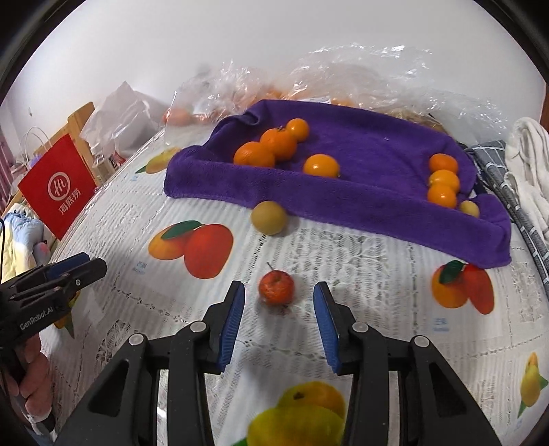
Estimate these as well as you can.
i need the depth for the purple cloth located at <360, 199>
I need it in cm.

15.2 centimetres

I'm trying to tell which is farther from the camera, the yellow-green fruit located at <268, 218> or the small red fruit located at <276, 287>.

the yellow-green fruit

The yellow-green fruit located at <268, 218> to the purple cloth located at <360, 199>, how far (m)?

0.072 metres

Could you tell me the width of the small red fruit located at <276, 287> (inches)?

0.9 inches

